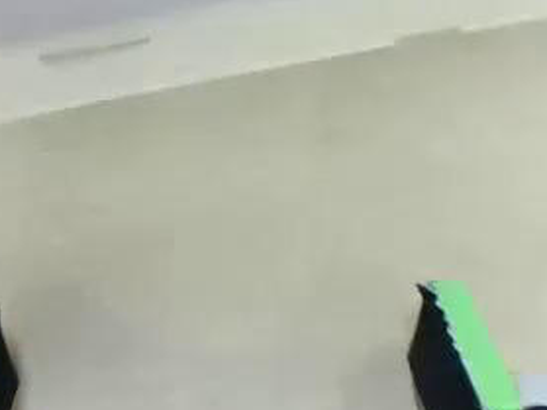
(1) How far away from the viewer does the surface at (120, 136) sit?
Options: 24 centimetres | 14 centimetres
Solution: 14 centimetres
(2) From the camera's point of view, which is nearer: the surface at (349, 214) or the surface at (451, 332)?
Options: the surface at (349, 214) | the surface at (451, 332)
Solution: the surface at (451, 332)
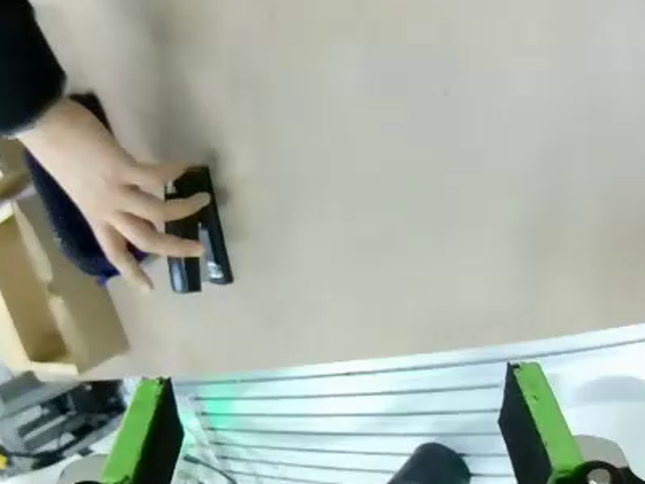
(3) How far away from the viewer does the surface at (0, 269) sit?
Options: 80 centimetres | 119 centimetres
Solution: 80 centimetres
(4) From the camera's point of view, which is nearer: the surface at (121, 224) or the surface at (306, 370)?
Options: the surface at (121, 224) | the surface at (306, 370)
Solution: the surface at (121, 224)
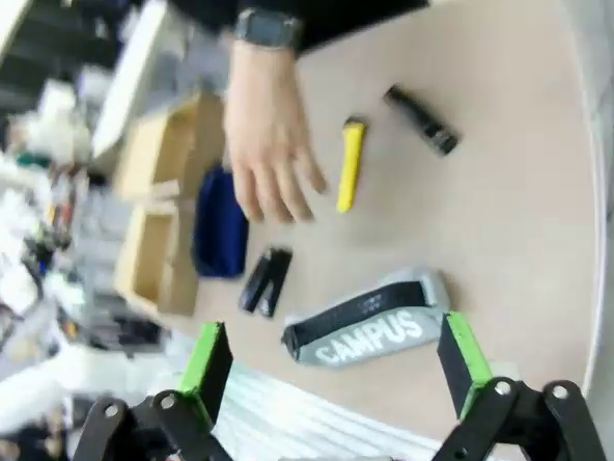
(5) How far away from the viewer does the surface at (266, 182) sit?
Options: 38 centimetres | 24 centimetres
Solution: 38 centimetres
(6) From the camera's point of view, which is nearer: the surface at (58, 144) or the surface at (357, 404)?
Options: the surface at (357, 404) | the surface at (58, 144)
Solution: the surface at (357, 404)
